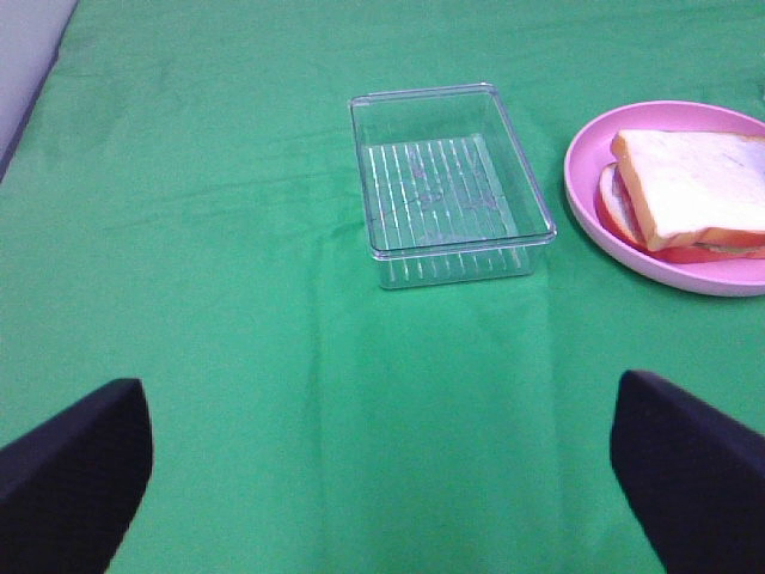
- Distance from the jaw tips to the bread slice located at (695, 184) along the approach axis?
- 36.1 cm
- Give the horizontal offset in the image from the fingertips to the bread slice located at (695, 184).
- 25.7 cm right
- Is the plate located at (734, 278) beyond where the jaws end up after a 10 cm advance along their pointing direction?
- yes
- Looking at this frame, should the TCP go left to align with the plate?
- no
